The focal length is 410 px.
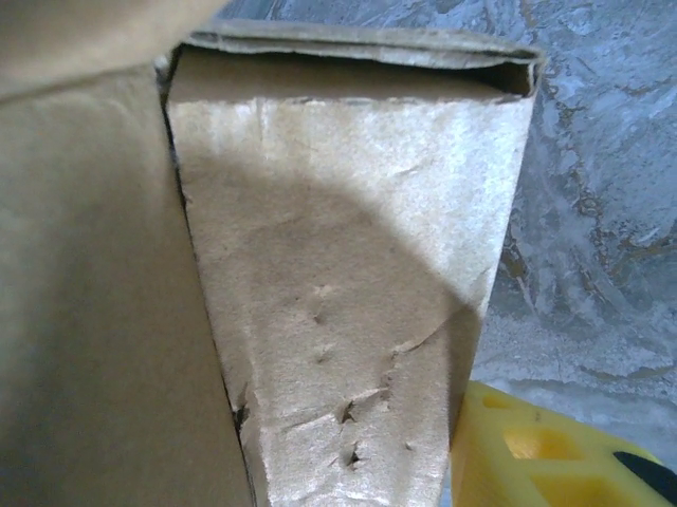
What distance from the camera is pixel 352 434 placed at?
0.085m

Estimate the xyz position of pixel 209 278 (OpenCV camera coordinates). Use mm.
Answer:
(-21, 4, 65)

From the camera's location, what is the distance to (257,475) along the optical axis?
81mm

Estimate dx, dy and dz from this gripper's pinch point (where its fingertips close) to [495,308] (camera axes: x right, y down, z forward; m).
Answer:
(0.091, -0.003, 0.149)

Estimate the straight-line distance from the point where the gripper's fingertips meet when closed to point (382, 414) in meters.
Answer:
0.014

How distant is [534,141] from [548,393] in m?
0.141

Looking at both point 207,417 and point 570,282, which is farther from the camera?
point 570,282

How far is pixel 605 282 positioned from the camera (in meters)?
0.204

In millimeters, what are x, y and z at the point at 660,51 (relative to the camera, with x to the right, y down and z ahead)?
(136, -86, 174)

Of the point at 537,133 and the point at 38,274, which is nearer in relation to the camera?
the point at 38,274

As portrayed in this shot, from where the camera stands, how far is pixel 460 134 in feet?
0.190

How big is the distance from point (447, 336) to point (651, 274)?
0.172 m

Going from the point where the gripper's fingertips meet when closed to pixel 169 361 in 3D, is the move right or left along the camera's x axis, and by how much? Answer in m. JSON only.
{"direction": "left", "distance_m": 0.025}

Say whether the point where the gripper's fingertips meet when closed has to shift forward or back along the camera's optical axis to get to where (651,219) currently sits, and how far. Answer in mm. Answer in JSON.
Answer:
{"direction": "forward", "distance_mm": 94}

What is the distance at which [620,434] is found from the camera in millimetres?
214

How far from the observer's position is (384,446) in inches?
3.41

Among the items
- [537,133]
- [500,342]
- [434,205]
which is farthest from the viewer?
[500,342]

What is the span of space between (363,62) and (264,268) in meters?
0.035

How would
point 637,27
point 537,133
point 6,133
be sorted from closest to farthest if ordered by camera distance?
point 6,133
point 637,27
point 537,133

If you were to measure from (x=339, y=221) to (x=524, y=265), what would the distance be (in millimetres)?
194

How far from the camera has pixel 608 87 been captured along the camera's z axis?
0.188 meters

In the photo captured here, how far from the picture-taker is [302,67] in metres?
0.060

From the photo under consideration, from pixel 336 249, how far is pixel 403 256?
11 millimetres

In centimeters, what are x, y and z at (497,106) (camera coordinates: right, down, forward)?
(2.2, -2.0, 5.6)

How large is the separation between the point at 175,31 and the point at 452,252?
5.0cm

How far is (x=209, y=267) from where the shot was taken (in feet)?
0.211

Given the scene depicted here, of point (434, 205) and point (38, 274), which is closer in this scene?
point (38, 274)
